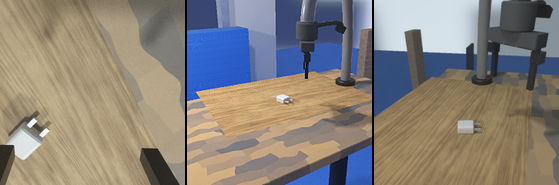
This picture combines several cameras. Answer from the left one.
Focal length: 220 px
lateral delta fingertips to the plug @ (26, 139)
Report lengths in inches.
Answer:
Just about 2.5 inches to the left.
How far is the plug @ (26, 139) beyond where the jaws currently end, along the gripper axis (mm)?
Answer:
117 millimetres more.
